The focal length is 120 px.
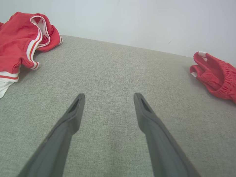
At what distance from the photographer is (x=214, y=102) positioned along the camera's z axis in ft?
0.801

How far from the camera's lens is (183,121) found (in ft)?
0.641

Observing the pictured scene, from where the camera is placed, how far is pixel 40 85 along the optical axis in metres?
0.195

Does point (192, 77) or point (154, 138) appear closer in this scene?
point (154, 138)

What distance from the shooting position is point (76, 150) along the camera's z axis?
138 mm

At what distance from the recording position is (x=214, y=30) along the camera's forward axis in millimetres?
561

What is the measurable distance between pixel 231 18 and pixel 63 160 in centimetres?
77.8

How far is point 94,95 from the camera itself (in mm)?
200

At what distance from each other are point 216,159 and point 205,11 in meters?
0.598

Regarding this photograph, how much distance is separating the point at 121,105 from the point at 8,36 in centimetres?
28.1

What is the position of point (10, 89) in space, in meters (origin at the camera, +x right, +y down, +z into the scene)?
(-0.177, 0.001, 0.179)

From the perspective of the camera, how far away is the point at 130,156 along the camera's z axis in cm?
14.6

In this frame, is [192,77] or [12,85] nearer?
[12,85]

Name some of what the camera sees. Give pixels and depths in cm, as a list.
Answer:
- garment [233, 81]: 24.7 cm

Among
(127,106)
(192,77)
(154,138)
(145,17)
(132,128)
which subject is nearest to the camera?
(154,138)

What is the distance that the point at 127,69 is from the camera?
0.894ft

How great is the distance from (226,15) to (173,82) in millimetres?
523

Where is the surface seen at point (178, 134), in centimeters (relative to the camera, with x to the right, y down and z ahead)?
(8.9, 6.8, 17.7)
